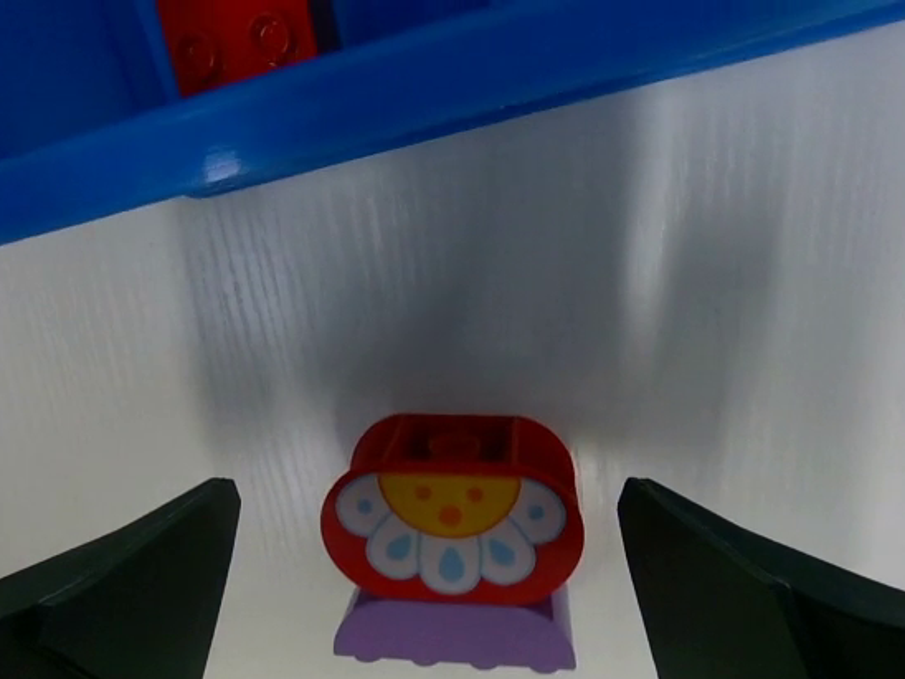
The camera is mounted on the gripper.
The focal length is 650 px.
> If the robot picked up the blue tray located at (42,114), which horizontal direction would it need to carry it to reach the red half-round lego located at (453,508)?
right
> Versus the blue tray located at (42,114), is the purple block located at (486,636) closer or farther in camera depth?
farther
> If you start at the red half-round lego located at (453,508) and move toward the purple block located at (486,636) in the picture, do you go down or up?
down
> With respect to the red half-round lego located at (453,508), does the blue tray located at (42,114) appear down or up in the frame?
up
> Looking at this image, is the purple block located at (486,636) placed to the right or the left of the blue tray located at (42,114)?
right
